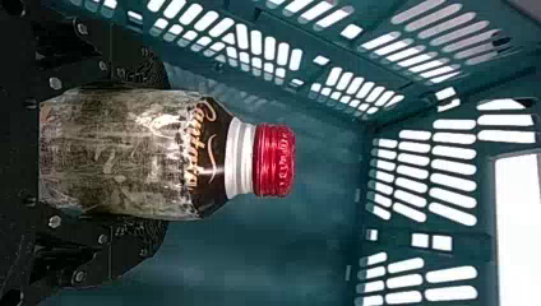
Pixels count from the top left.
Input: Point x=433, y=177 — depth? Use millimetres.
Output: 261 millimeters or so.
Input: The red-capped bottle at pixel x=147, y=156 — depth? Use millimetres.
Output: 139 millimeters or so.
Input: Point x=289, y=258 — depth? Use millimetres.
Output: 306 millimeters or so.
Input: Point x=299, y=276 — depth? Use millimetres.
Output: 306 millimeters or so.
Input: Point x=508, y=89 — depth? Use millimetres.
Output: 218 millimeters or so.
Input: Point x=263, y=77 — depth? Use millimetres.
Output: 309 millimeters or so.
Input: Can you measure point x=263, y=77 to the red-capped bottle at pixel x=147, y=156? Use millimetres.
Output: Estimated: 198 millimeters.
